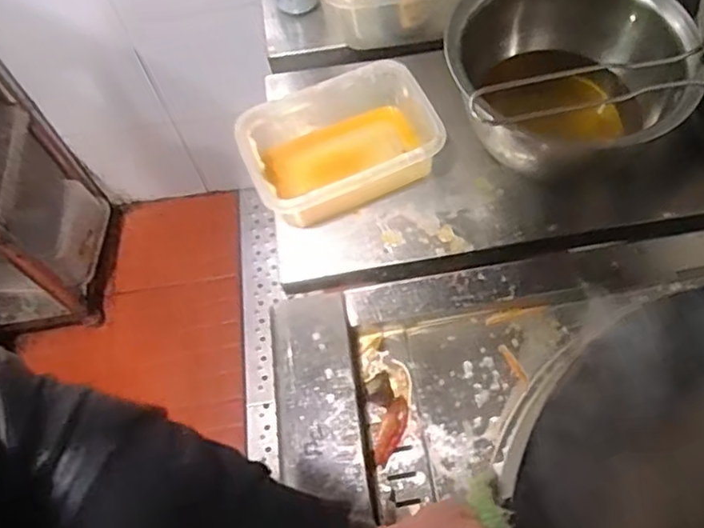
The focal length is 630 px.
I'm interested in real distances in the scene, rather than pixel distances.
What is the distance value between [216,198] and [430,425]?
1205 mm

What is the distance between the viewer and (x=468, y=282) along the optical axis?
2.233ft

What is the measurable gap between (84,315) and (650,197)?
1.252 meters

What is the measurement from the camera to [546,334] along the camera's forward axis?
69.2 centimetres

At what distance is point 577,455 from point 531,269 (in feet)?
1.009

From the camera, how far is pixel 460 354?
0.692m

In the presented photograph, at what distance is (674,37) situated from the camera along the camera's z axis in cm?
59.7

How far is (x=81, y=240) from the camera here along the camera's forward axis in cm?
155.8

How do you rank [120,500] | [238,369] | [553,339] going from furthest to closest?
[238,369], [553,339], [120,500]

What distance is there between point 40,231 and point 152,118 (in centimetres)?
37.1

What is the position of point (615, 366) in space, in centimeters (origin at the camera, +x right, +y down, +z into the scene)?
(17.6, 6.8, 40.8)

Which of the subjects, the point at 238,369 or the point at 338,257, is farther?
the point at 238,369

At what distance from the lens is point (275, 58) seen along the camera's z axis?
866mm

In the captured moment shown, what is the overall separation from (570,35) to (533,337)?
0.367 metres

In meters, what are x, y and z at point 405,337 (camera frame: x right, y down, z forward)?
(0.062, 0.080, 0.705)

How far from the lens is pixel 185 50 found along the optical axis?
1318mm

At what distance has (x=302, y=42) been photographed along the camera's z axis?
859 mm

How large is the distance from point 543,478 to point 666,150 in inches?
20.38

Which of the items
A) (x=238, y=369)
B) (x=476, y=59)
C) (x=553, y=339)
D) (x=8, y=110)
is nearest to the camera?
(x=553, y=339)

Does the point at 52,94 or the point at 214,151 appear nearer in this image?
the point at 52,94

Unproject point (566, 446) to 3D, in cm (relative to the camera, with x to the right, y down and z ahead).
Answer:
(14.0, 11.8, 40.7)

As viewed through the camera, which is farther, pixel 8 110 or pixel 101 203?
pixel 101 203

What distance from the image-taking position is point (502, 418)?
651 millimetres
